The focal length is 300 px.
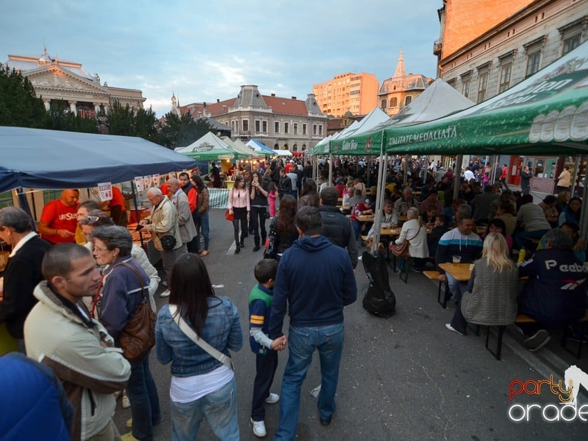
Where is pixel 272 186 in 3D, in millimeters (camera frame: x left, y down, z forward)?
(581, -915, 8068)

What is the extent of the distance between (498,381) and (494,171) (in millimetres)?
11990

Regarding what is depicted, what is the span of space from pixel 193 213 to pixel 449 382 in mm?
5685

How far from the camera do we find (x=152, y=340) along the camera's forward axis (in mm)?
2258

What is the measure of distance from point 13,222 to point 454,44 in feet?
107

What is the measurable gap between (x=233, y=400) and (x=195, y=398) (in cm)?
26

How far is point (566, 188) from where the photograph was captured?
14774 mm

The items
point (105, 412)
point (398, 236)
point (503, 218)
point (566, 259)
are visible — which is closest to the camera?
point (105, 412)

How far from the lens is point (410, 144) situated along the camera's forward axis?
463 cm

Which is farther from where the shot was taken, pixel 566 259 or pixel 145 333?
pixel 566 259

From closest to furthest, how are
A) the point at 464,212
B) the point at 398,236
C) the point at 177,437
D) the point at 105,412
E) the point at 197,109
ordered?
the point at 105,412
the point at 177,437
the point at 464,212
the point at 398,236
the point at 197,109

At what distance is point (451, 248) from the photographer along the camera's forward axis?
15.1ft

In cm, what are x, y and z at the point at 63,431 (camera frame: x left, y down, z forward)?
(73, 67, 97)

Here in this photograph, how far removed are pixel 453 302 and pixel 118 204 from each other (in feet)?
22.1

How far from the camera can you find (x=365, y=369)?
336 cm

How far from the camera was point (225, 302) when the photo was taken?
6.30ft

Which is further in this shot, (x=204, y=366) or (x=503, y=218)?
(x=503, y=218)

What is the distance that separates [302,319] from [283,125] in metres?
71.6

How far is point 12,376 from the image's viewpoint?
85cm

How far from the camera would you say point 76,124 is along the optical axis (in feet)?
81.4

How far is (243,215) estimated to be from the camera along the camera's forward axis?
7074mm

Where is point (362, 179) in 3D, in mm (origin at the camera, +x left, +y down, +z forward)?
(-3783, -2223, 16544)

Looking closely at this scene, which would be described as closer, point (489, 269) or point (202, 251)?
point (489, 269)
